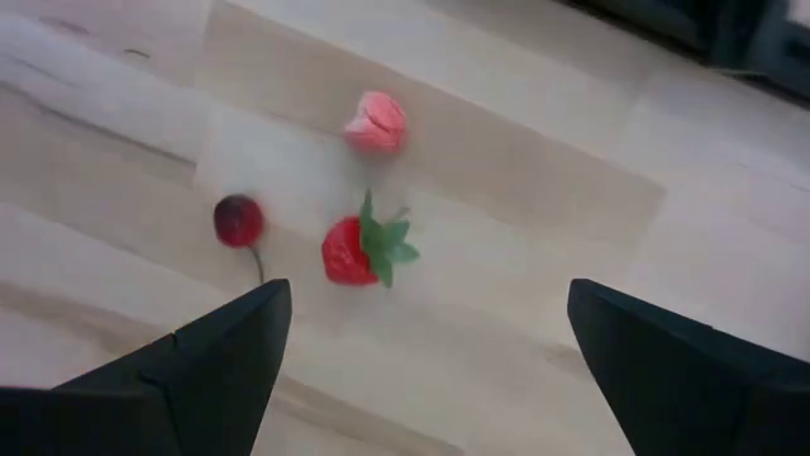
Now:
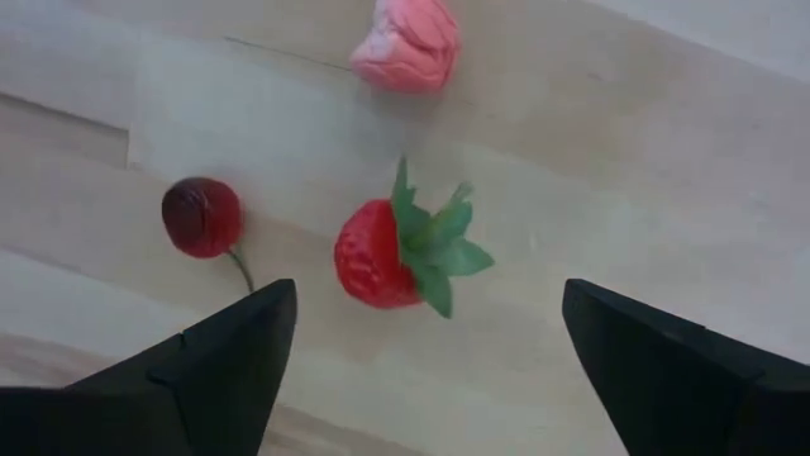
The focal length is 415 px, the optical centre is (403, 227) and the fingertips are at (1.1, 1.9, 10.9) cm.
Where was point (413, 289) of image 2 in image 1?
[371, 270]
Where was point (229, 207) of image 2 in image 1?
[256, 214]
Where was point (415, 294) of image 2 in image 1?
[373, 274]
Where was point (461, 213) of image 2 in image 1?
[401, 225]
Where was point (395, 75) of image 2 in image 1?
[367, 142]
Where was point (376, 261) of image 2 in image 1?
[348, 250]
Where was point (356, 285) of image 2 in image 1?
[335, 266]
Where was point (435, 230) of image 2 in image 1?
[383, 234]
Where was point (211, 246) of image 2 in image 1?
[243, 239]
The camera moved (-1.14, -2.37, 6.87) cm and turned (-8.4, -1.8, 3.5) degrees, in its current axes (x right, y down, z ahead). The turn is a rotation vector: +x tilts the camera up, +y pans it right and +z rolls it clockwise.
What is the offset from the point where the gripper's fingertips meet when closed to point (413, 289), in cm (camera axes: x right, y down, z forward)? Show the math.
Match in image 1: (371, 270)
Lens distortion: small
With the camera's turn undone = (371, 270) rotated by (8.4, 1.8, -3.5) degrees = (385, 210)
Disparity in y = 210 - 289 = -79 px
Pixels from centre = 210 - 227 = -17 px
Depth = (focal length × move down - pixels from centre × move ahead) / disparity = (415 × (-2.37) - (-17) × 6.87) / (-79) = (-983.55 - (-116.79)) / (-79) = -866.76 / (-79) = 11.0 cm
Right of the camera = (x - centre x) × depth / focal length = (413 - 403) × 11.0 / 415 = 0.3 cm
Down from the camera = (y - centre y) × depth / focal length = (289 - 227) × 11.0 / 415 = 1.6 cm
From the fingertips = (right, down, depth) - fingertips = (0.3, 1.6, 11.0) - (1.1, 1.9, 10.9) = (-0.8, -0.3, 0.1) cm
Would closing now pinch that exact spot? yes
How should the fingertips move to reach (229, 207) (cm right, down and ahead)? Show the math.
Match in image 1: (256, 214)
Lens distortion: small
With the camera's turn undone = (256, 214) rotated by (8.4, 1.8, -3.5) degrees = (266, 162)
Disparity in y = 162 - 207 = -45 px
Pixels from centre = 162 - 227 = -65 px
Depth = (focal length × move down - pixels from centre × move ahead) / disparity = (415 × (-2.37) - (-65) × 6.87) / (-45) = (-983.55 - (-446.55)) / (-45) = -537 / (-45) = 11.9 cm
Right of the camera = (x - centre x) × depth / focal length = (229 - 403) × 11.9 / 415 = -5.0 cm
Down from the camera = (y - centre y) × depth / focal length = (207 - 227) × 11.9 / 415 = -0.6 cm
From the fingertips = (right, down, depth) - fingertips = (-5.0, -0.6, 11.9) - (1.1, 1.9, 10.9) = (-6.1, -2.5, 1.0) cm
Would closing now pinch that exact spot? no
